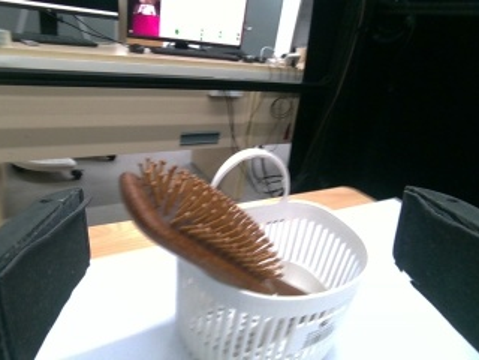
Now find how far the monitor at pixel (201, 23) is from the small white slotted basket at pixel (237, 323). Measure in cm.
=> The distance is about 169.4 centimetres.
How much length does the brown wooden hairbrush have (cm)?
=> I'd say 12.8 centimetres.
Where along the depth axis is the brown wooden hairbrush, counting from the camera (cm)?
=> The camera is 18.3 centimetres from the brown wooden hairbrush.
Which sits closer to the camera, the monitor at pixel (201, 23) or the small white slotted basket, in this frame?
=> The small white slotted basket is in front.
